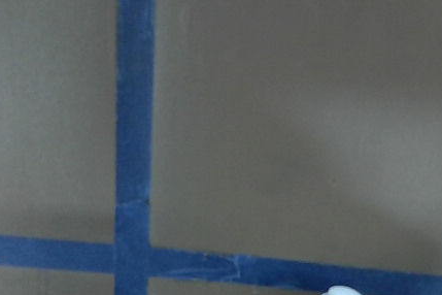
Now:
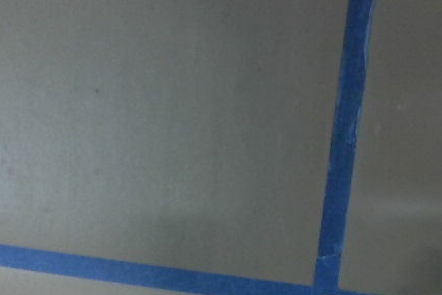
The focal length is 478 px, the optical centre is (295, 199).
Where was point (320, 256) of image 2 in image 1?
[121, 203]
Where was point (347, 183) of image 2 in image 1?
[147, 99]
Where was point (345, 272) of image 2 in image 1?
[157, 224]
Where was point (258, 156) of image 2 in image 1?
[8, 60]
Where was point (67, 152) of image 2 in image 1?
out of view
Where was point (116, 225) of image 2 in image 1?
out of view
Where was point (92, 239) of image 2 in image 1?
out of view
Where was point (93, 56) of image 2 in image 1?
out of view
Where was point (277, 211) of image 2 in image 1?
[50, 143]
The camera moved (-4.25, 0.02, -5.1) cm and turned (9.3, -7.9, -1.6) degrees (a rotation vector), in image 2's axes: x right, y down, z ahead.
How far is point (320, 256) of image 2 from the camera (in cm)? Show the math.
In image 1: (121, 203)
Lens distortion: small
Corrected for the turn = (121, 203) rotated by (-9.3, 7.9, 1.6) degrees = (190, 276)
Disparity in x = 190 - 320 = -130 px
Pixels from centre = 190 - 295 = -105 px
Depth = (focal length · move right - pixels from centre · move ahead) / disparity = (478 · (-4.25) - (-105) · (-5.1)) / (-130) = (-2031.5 - 535.5) / (-130) = -2567 / (-130) = 19.7 cm
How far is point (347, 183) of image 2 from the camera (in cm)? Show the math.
In image 1: (147, 99)
Lens distortion: small
Corrected for the turn = (147, 99) rotated by (-9.3, 7.9, 1.6) degrees = (221, 177)
Disparity in x = 221 - 347 = -126 px
Pixels from centre = 221 - 295 = -74 px
Depth = (focal length · move right - pixels from centre · move ahead) / disparity = (478 · (-4.25) - (-74) · (-5.1)) / (-126) = (-2031.5 - 377.4) / (-126) = -2408.9 / (-126) = 19.1 cm
